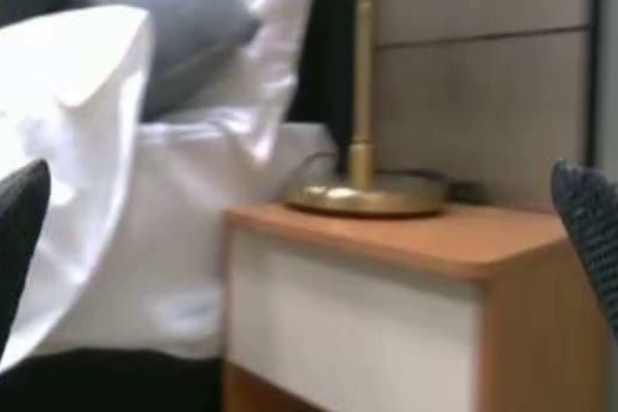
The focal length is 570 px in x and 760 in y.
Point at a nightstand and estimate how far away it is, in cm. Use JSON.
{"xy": [413, 369], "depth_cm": 59.7}
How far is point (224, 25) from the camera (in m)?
0.815
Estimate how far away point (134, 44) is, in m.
0.613
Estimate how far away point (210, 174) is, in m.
0.803
